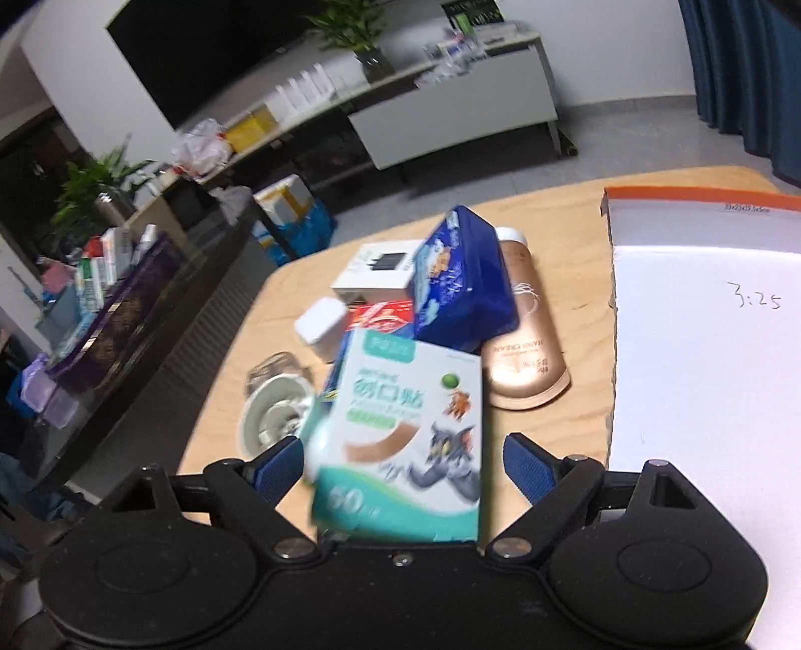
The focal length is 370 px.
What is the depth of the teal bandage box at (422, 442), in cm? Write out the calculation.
Actual span ~ 6.8 cm
Edge pixels: (329, 426), (480, 453)
Span in pixels = sqrt((480 - 329)**2 + (453 - 426)**2) = 153 px
Distance = focal length * actual span / span in pixels = 370 * 6.8 / 153 = 16.4 cm
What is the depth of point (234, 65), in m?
1.103
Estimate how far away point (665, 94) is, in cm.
101.3
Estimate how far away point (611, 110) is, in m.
1.160
